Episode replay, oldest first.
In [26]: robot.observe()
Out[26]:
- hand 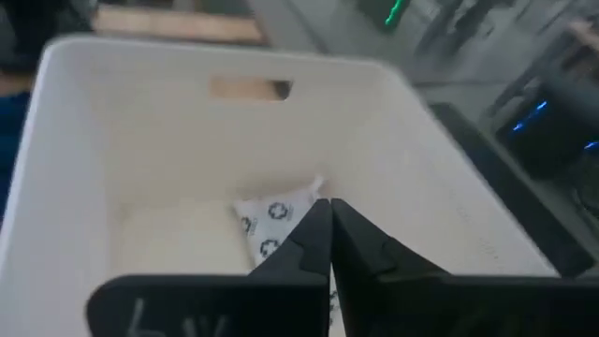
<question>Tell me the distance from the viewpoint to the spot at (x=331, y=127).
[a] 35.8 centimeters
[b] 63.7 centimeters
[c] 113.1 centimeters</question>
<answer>[a]</answer>
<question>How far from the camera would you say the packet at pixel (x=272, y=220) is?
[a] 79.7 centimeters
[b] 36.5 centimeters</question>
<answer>[b]</answer>
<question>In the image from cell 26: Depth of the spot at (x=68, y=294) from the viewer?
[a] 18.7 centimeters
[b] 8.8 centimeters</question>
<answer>[a]</answer>
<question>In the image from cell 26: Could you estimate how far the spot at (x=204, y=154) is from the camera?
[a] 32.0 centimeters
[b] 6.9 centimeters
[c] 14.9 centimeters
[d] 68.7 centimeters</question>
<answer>[a]</answer>
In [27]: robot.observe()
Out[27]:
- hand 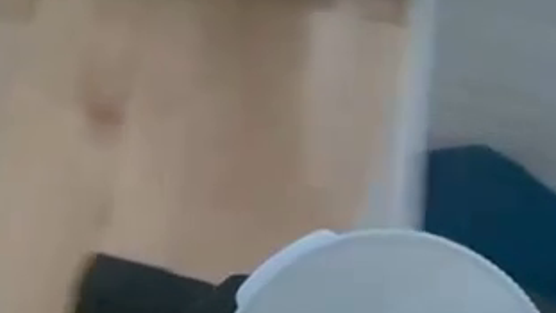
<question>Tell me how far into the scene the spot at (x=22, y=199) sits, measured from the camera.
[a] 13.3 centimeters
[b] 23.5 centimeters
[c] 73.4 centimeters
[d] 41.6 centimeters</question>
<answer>[d]</answer>
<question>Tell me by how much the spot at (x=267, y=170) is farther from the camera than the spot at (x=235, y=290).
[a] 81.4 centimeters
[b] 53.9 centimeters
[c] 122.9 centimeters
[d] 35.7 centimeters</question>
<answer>[d]</answer>
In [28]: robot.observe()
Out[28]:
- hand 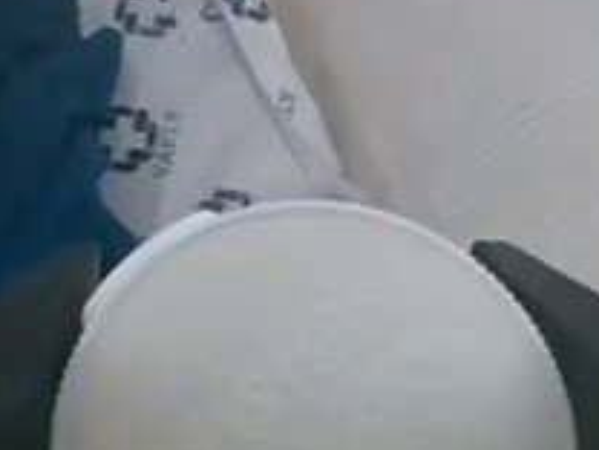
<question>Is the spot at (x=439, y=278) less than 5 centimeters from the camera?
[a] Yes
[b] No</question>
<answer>[b]</answer>
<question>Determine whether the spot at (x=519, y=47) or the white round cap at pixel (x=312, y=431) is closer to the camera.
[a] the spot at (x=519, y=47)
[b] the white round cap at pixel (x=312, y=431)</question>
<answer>[b]</answer>
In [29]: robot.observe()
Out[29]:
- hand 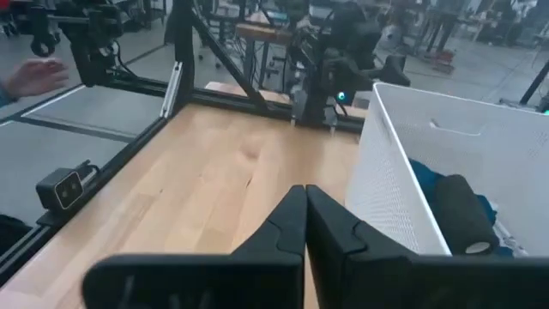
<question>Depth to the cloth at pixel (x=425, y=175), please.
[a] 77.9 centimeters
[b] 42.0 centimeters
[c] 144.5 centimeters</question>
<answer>[b]</answer>
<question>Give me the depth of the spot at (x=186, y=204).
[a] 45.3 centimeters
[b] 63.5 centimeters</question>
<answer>[a]</answer>
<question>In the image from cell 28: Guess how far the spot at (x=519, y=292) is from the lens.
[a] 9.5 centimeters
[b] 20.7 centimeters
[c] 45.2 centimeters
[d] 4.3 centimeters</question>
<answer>[a]</answer>
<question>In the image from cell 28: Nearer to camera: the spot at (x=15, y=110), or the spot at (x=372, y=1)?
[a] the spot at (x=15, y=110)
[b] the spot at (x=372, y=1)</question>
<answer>[a]</answer>
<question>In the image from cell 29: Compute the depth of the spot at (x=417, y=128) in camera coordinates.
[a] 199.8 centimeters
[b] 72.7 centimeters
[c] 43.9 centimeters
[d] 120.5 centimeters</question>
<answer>[c]</answer>
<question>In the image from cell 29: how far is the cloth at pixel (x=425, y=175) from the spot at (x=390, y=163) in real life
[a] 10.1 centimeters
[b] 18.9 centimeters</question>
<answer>[b]</answer>
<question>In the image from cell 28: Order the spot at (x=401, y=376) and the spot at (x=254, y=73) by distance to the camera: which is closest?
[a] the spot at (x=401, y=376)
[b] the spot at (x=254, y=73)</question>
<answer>[a]</answer>
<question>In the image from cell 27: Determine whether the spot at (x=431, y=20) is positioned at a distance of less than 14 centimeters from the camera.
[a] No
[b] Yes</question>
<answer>[a]</answer>
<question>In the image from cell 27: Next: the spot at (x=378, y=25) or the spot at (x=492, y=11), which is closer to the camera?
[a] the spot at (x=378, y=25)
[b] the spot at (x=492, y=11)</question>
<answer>[b]</answer>
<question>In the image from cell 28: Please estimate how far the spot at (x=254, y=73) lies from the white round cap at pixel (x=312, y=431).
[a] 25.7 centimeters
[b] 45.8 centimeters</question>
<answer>[a]</answer>
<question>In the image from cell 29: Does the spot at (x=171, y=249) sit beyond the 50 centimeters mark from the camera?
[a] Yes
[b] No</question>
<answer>[b]</answer>
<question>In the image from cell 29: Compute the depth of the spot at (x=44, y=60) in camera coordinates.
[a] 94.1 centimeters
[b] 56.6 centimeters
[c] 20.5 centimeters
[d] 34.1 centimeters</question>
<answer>[b]</answer>
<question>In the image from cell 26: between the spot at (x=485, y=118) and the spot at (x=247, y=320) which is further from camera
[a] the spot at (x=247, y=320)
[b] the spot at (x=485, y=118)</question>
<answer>[b]</answer>
